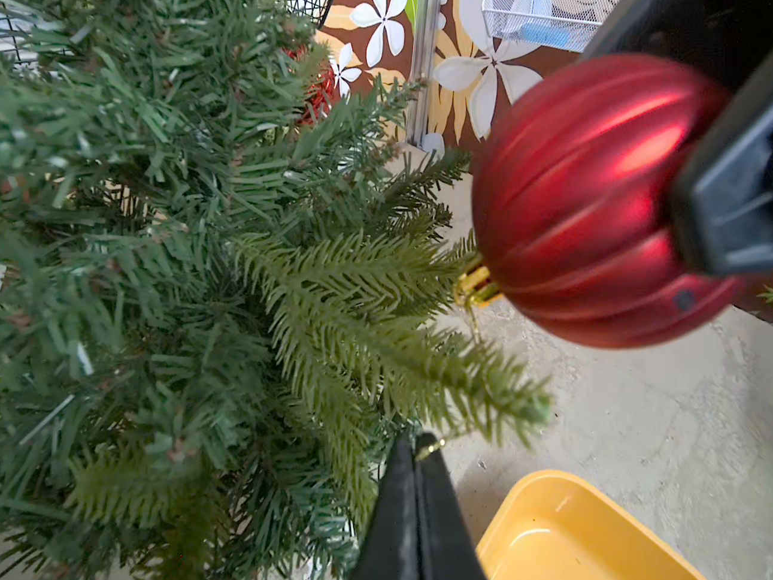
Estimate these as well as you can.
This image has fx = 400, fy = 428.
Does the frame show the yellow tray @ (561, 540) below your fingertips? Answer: yes
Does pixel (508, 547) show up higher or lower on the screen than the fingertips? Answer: lower
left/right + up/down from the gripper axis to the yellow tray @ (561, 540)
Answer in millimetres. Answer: 121 to the right, then 270 down
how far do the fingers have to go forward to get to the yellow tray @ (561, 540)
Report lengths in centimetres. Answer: 12
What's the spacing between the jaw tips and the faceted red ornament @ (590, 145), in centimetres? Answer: 8
